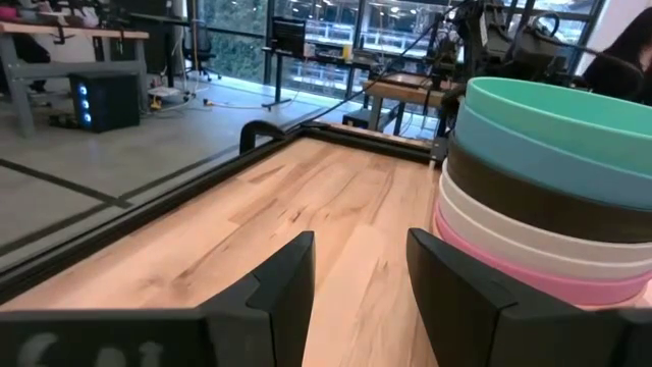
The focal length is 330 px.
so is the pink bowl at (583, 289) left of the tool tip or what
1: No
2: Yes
1
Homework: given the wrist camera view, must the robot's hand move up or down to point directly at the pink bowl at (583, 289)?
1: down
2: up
1
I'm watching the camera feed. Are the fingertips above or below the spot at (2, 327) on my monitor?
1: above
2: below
1
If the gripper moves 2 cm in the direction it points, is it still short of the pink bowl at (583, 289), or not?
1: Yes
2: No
1
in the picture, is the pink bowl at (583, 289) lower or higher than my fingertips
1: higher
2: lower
2
